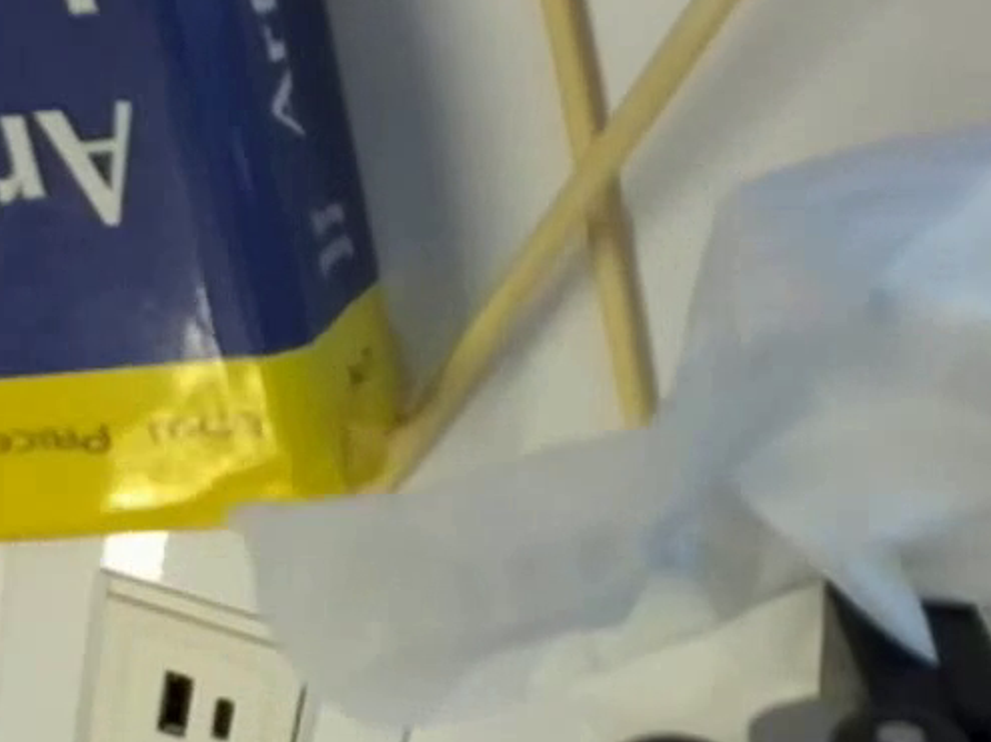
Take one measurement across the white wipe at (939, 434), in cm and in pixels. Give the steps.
True span ≈ 4.9 cm
Edges: (880, 147), (973, 600)
Span in the image = sqrt((973 - 880)^2 + (600 - 147)^2) = 462 px
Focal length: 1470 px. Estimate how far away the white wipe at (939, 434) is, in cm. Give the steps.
Depth = focal length * true span / span in the image = 1470 * 4.9 / 462 = 15.6 cm
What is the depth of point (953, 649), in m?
0.15
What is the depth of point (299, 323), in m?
0.20
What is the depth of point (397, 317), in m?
0.24
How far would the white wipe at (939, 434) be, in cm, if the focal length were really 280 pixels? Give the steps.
Depth = focal length * true span / span in the image = 280 * 4.9 / 462 = 3.0 cm
